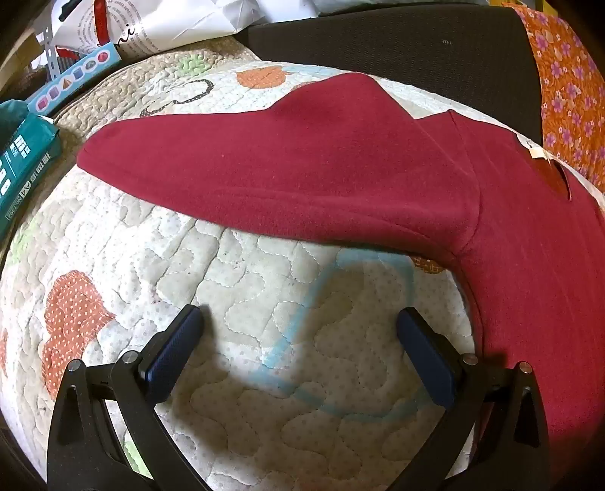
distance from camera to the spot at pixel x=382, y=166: 12.4 cm.
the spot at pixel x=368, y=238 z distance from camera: 11.8 cm.
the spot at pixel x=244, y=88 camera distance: 24.1 cm.
